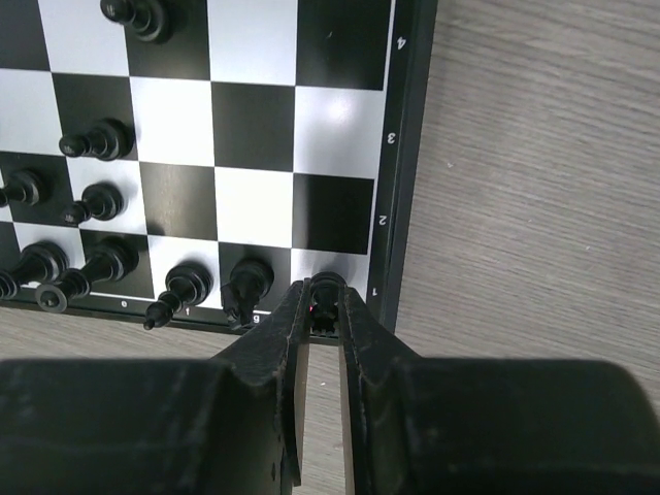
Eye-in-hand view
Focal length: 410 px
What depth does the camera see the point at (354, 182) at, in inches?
Roughly 6.1 in from the viewpoint.
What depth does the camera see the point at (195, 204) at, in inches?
Roughly 6.5 in from the viewpoint.
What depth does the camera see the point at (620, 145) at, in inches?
Roughly 6.1 in from the viewpoint.
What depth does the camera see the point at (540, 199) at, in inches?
Roughly 6.5 in from the viewpoint.
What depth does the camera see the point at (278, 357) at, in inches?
Roughly 3.2 in from the viewpoint.
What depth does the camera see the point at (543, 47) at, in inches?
Roughly 5.7 in from the viewpoint.
